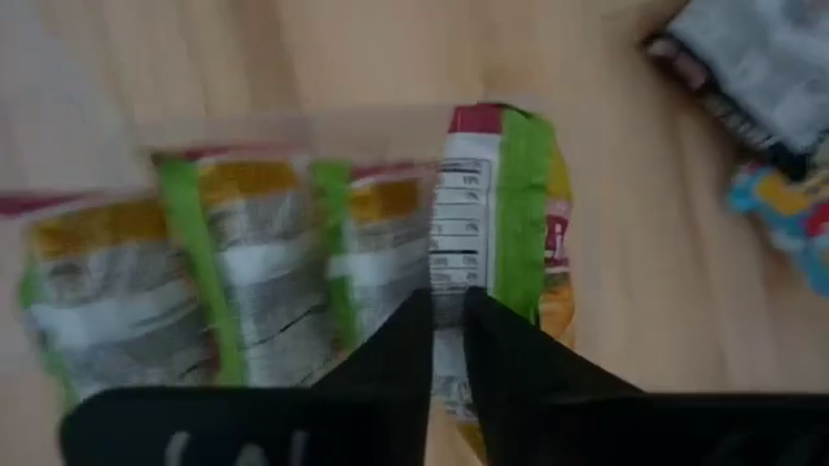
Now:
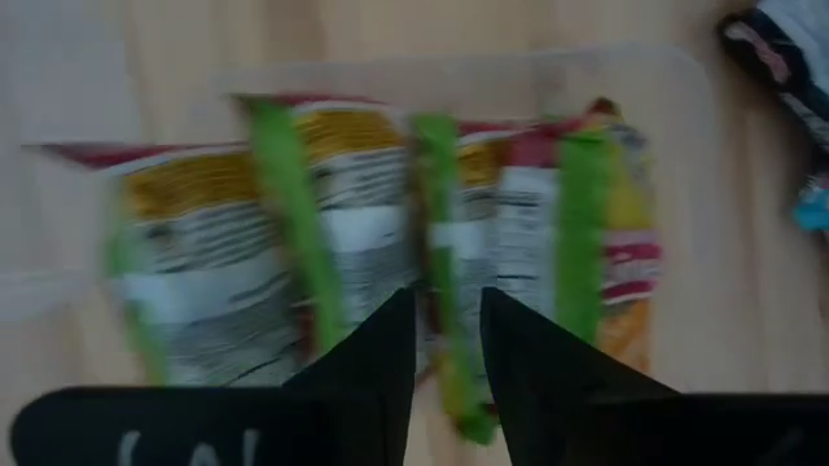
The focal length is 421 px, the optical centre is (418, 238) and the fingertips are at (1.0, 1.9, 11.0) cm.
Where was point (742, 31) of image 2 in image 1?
[661, 48]
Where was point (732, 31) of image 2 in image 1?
[653, 48]
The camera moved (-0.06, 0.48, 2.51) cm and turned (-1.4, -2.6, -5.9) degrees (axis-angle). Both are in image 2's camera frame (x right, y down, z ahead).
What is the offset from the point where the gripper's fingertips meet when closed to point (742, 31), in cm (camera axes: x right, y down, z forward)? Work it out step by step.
Same point in image 1: (661, 48)
Lens distortion: small
Without the rotation = (661, 48) rotated by (1.4, 2.6, 5.9) degrees = (710, 58)
Disparity in x = 710 - 742 = -32 px
Pixels from centre = 710 - 418 = 292 px
Depth = (focal length * move right - pixels from centre * move ahead) / disparity = (421 * (-0.06) - 292 * 2.51) / (-32) = (-25.26 - 732.92) / (-32) = -758.18 / (-32) = 23.7 cm
Right of the camera ≈ 18.5 cm
Down from the camera ≈ -11.8 cm
From the fingertips = (right, down, depth) - fingertips = (18.5, -11.8, 23.7) - (1.0, 1.9, 11.0) = (17.5, -13.7, 12.7) cm
Would the fingertips close on that exact spot? no
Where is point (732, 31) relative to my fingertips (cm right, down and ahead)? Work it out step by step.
Same point in image 1: (653, 48)
Lens distortion: small
Without the rotation = (653, 48) rotated by (1.4, 2.6, 5.9) degrees = (701, 57)
Disparity in x = 701 - 732 = -31 px
Pixels from centre = 701 - 418 = 283 px
Depth = (focal length * move right - pixels from centre * move ahead) / disparity = (421 * (-0.06) - 283 * 2.51) / (-31) = (-25.26 - 710.33) / (-31) = -735.59 / (-31) = 23.7 cm
Right of the camera ≈ 18.0 cm
Down from the camera ≈ -11.8 cm
From the fingertips = (right, down, depth) - fingertips = (18.0, -11.8, 23.7) - (1.0, 1.9, 11.0) = (17.0, -13.7, 12.7) cm
Would the fingertips close on that exact spot? no
